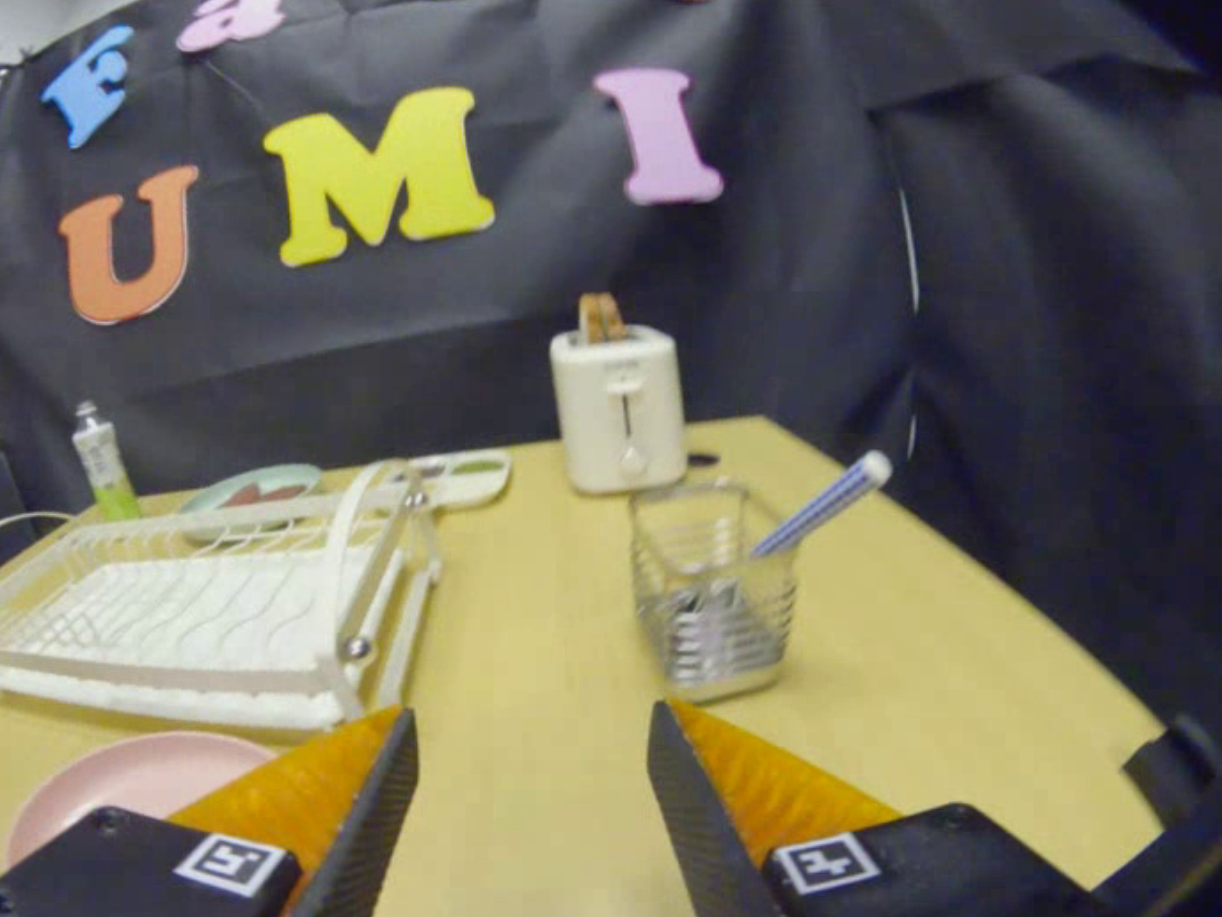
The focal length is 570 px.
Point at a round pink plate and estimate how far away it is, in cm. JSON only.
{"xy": [141, 779], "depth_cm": 21.3}
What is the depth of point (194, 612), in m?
0.406
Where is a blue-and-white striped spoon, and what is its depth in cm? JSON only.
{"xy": [826, 503], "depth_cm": 21.7}
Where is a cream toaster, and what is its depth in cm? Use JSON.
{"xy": [617, 407], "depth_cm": 53.3}
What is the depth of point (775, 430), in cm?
72.6
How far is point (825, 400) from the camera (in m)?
0.860
